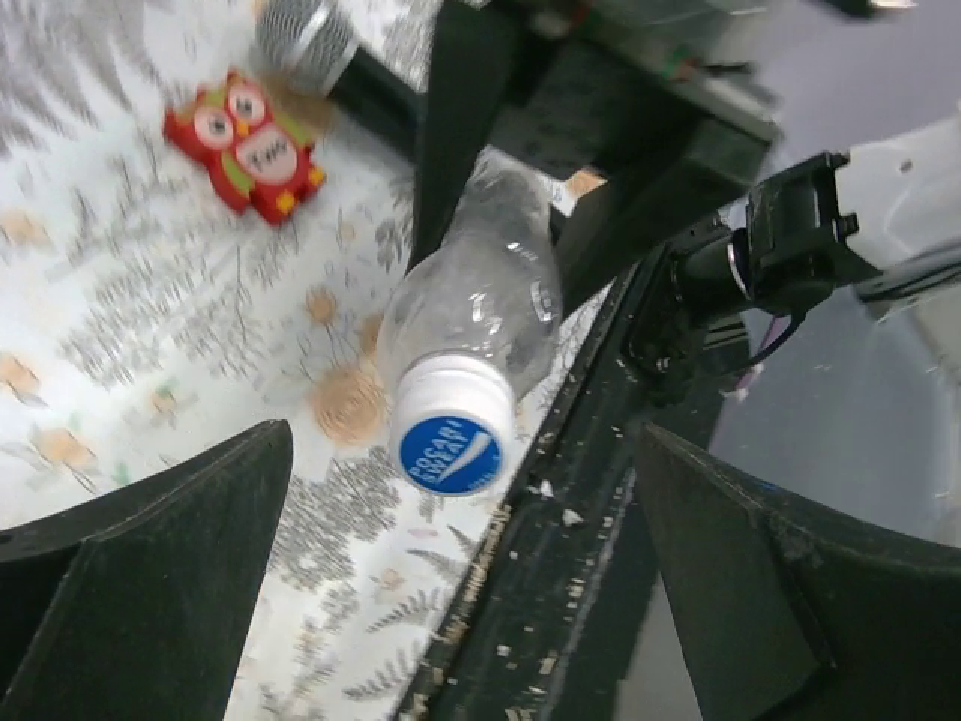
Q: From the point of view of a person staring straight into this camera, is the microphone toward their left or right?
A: right
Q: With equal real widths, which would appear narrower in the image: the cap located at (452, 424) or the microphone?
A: the microphone
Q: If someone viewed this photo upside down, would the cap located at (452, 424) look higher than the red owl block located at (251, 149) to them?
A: yes
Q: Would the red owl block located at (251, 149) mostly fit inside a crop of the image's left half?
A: yes
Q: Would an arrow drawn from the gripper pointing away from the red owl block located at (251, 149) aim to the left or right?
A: right
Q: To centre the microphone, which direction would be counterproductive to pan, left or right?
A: right
